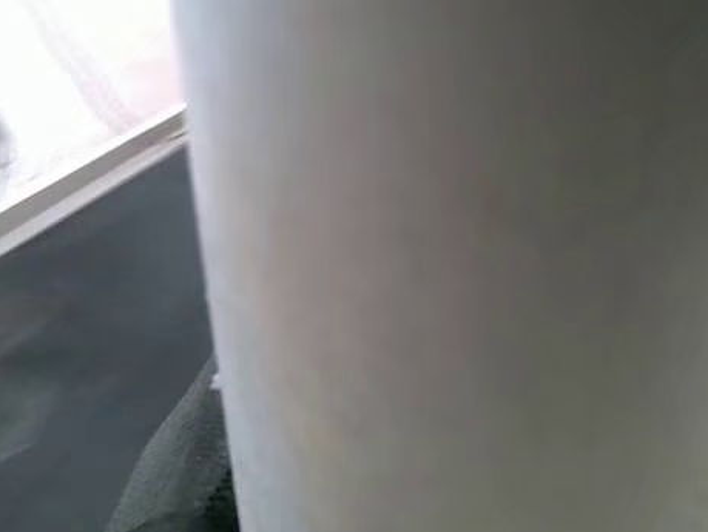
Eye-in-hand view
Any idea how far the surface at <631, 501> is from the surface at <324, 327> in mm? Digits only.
33
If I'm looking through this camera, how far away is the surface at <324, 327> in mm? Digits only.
56
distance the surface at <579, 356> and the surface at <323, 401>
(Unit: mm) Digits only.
24
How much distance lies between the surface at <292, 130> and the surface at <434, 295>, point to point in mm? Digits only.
18
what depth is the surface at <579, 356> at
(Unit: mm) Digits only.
51
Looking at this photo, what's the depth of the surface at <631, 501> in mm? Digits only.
57
